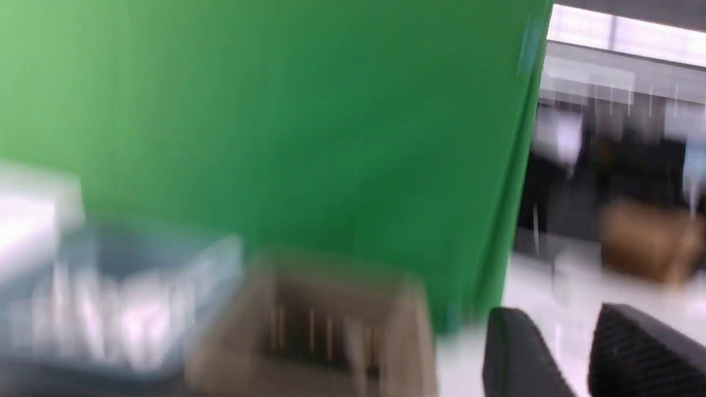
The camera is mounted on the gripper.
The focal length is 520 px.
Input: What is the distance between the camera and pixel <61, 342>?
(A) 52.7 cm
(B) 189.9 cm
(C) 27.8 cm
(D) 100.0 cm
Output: (A)
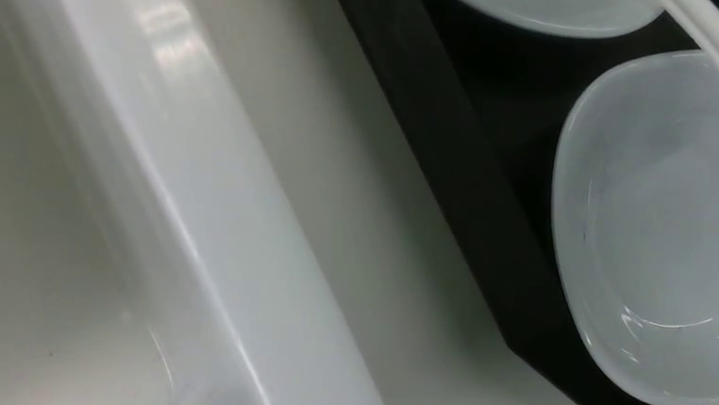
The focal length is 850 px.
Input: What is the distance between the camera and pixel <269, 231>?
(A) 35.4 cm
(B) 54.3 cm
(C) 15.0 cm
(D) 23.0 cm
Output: (C)
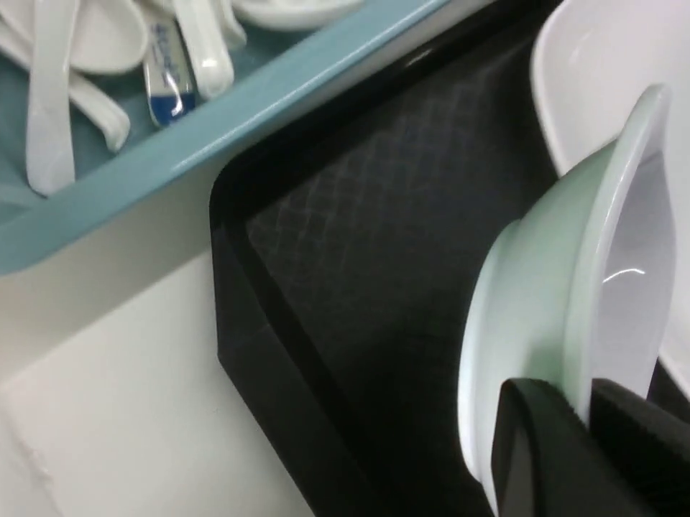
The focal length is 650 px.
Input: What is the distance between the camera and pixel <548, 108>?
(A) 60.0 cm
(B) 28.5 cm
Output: (B)
